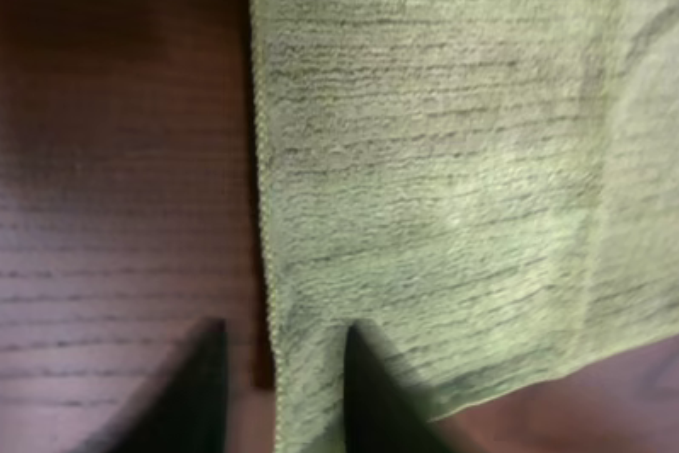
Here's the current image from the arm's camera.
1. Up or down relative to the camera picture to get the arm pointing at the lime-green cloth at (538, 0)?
up
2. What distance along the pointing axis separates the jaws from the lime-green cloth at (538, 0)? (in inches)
4.9
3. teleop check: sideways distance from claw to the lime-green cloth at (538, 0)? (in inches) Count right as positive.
+3.6
